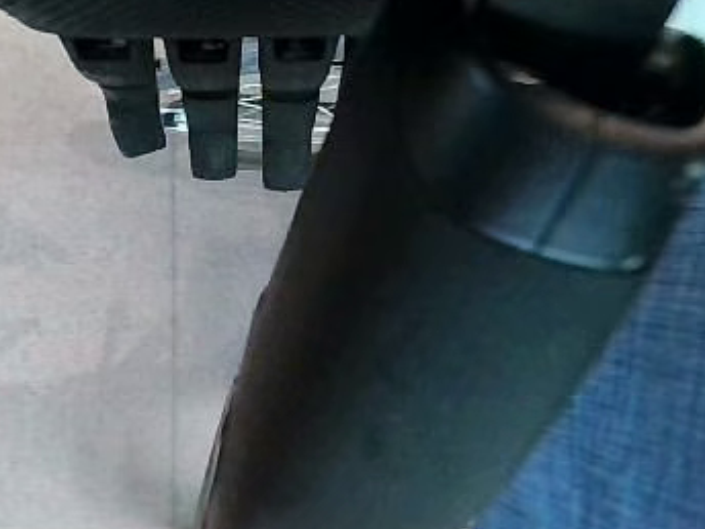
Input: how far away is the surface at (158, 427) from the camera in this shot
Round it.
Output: 27 inches.
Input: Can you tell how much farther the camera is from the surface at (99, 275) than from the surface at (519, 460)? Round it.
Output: 22 inches.
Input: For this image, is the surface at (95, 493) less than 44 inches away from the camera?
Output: Yes.
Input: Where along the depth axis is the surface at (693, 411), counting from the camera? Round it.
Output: 15 inches.
